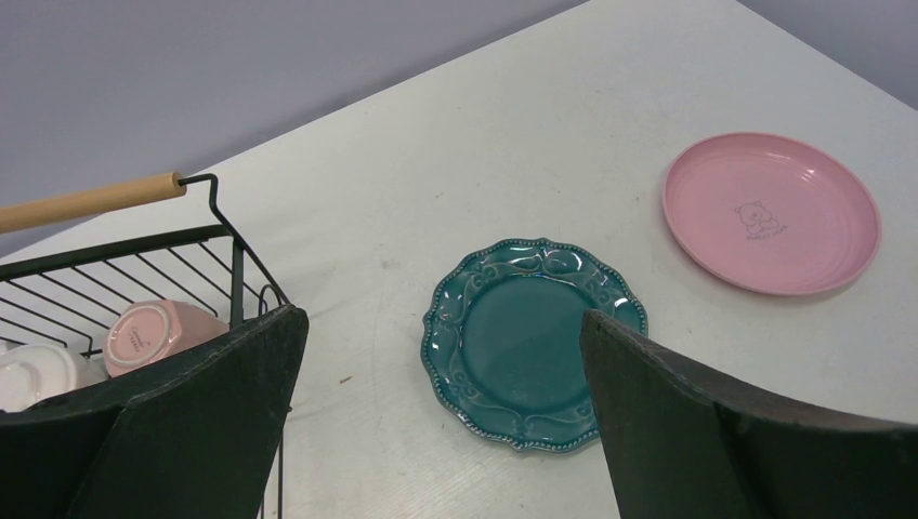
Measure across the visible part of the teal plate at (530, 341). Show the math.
Actual span ~ 20.2 cm
Opposite edges: (481, 436), (573, 245)
Span in the image = sqrt((573 - 481)**2 + (436 - 245)**2) = 212 px
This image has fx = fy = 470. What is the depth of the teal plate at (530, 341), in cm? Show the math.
Distance from the camera = focal length * actual span / span in the image = 470 * 20.2 / 212 = 44.8 cm
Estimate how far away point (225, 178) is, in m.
0.59
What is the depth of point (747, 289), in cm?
43.8
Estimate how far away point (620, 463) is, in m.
0.11
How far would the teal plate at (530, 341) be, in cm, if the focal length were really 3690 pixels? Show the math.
Distance from the camera = focal length * actual span / span in the image = 3690 * 20.2 / 212 = 351.6 cm
